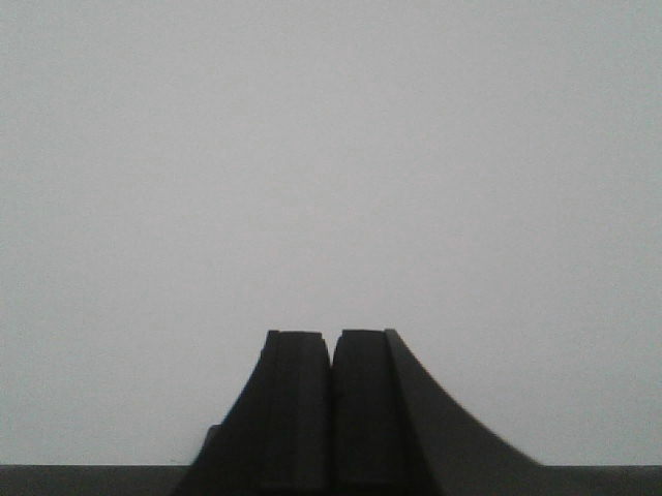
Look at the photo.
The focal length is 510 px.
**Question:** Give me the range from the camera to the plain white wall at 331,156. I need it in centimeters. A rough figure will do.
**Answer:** 81 cm

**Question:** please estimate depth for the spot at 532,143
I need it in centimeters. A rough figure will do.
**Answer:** 78 cm

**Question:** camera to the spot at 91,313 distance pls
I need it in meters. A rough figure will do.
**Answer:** 0.87 m

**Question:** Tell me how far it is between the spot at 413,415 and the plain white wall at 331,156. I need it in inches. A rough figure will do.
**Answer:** 30 in

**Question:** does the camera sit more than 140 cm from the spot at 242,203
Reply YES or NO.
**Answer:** NO

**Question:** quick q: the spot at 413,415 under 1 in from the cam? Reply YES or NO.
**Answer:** NO

